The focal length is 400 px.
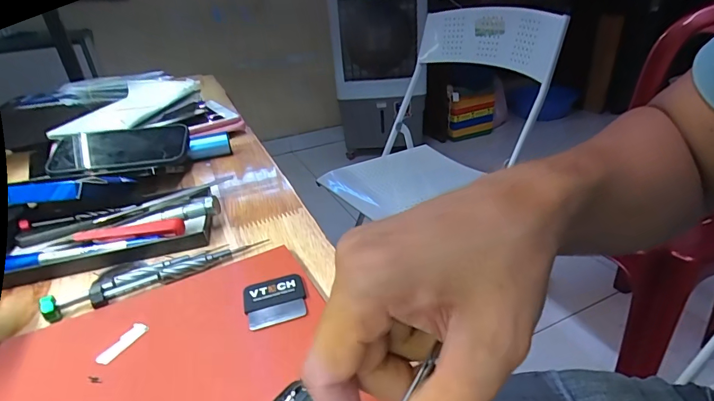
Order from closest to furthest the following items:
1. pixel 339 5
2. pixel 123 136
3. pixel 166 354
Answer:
1. pixel 166 354
2. pixel 123 136
3. pixel 339 5

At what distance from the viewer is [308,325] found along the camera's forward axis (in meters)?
0.244

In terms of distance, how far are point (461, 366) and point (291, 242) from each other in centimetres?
22.4

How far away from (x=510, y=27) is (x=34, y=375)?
3.207 ft

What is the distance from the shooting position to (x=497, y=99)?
2.147 m

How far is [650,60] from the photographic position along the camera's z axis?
2.939ft

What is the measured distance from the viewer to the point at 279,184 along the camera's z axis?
437mm

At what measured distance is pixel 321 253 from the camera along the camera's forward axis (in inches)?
12.73

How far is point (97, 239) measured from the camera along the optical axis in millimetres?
332

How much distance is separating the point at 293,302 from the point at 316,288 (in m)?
0.023

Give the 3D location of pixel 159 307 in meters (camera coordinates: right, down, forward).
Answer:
(-0.135, 0.073, 0.273)

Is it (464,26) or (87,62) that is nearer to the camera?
(464,26)

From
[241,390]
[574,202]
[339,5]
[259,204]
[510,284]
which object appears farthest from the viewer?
[339,5]

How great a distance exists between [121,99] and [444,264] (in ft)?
2.448

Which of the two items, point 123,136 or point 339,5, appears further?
point 339,5

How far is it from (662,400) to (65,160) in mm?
628

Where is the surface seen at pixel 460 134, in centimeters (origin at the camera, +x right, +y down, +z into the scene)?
(56.2, -35.8, 218.2)

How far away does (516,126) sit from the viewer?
7.358 feet

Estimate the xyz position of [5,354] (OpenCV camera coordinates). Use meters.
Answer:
(-0.212, 0.093, 0.242)

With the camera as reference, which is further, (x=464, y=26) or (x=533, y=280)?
(x=464, y=26)

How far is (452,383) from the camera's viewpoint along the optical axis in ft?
0.439

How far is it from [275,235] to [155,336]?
0.415 feet

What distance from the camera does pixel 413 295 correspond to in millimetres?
139
